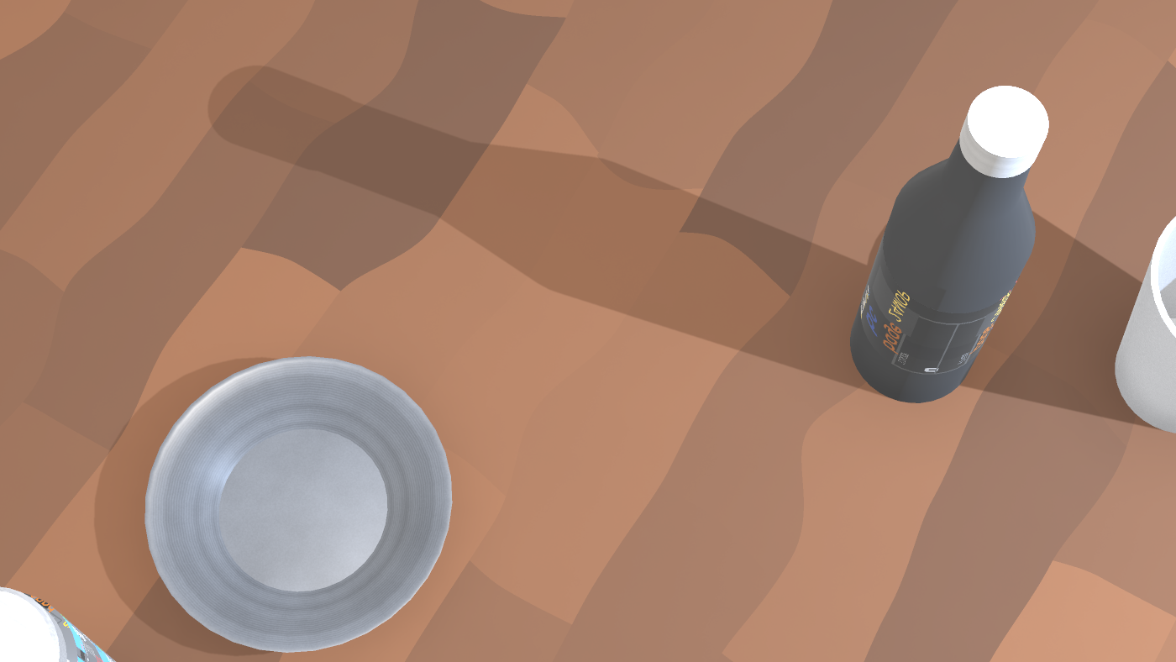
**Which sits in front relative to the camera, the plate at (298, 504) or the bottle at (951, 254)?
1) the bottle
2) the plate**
1) the bottle

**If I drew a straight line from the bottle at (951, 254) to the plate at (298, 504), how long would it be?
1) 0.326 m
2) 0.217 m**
1) 0.326 m

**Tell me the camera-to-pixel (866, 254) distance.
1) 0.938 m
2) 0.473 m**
1) 0.938 m

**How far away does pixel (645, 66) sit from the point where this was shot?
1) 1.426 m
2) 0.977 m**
2) 0.977 m

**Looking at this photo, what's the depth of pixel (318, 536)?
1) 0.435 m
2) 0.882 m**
2) 0.882 m

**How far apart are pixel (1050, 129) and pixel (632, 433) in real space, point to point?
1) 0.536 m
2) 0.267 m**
2) 0.267 m

